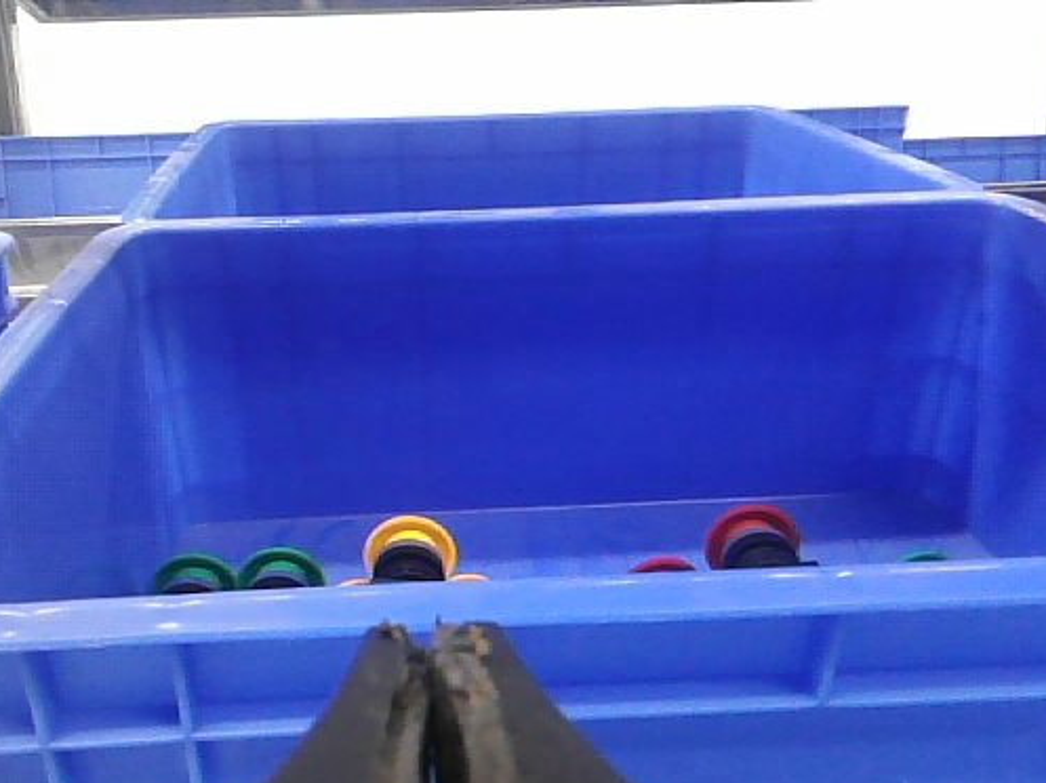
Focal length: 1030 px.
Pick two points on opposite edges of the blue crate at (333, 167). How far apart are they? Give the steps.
Physical size ≈ 42.5 cm
Edge pixels: (157, 172), (887, 150)
Size in pixels = √((887 − 157)² + (172 − 150)²) = 730 px
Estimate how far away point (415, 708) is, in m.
0.095
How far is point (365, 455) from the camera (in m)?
0.527
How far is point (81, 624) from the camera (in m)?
0.200
